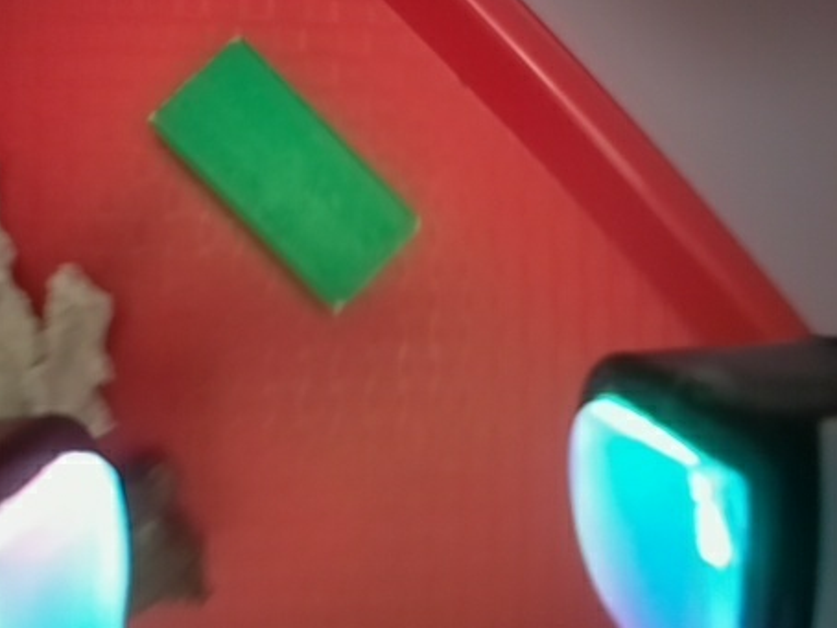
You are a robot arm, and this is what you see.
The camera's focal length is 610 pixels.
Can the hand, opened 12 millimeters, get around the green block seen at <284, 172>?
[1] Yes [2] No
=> [2] No
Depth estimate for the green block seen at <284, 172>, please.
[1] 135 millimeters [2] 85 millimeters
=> [1] 135 millimeters
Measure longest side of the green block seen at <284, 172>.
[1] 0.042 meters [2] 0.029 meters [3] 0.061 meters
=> [3] 0.061 meters
